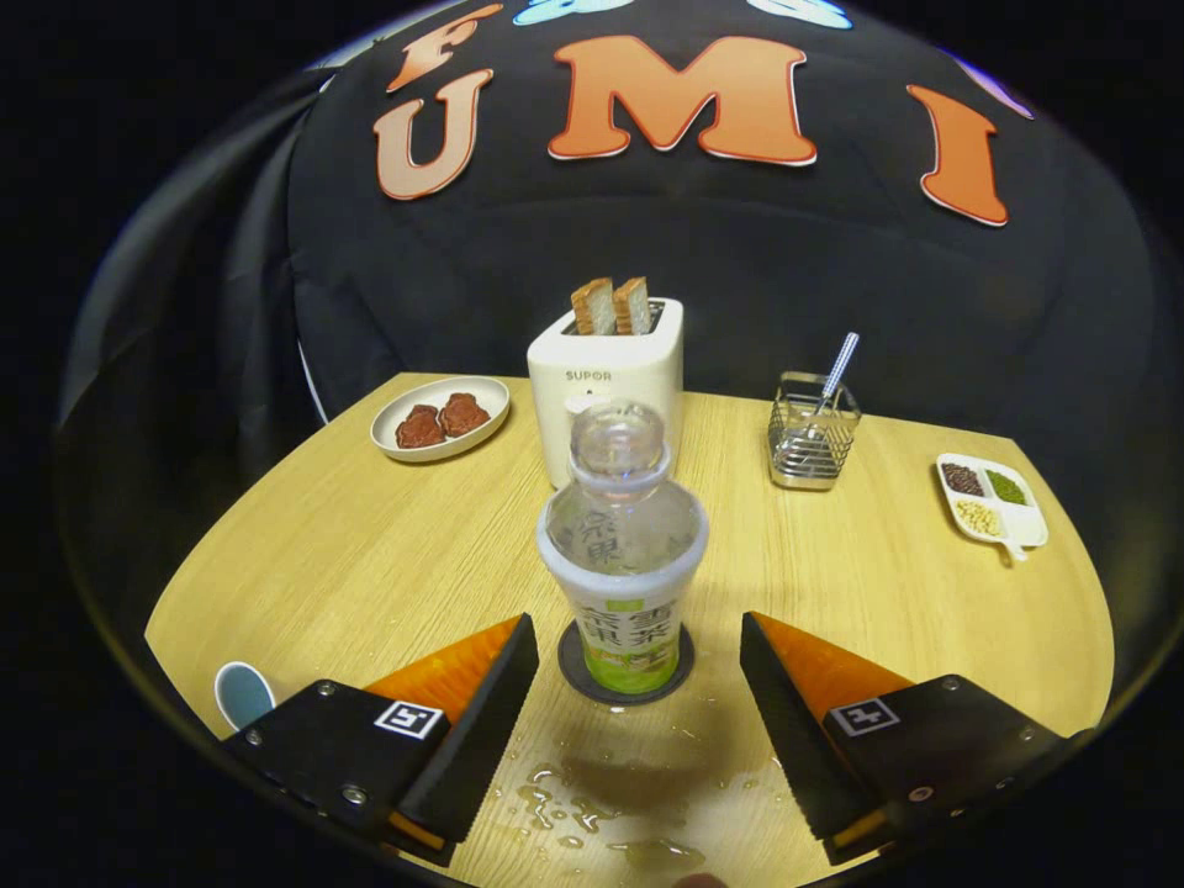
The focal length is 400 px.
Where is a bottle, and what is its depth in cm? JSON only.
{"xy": [623, 555], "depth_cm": 12.1}
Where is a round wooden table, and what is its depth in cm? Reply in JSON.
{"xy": [359, 555], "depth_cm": 31.7}
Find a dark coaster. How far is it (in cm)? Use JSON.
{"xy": [577, 672], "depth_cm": 22.5}
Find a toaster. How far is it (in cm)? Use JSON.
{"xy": [606, 382], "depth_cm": 28.6}
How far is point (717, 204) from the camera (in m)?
0.400
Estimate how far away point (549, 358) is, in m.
0.288
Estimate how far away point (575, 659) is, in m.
0.234
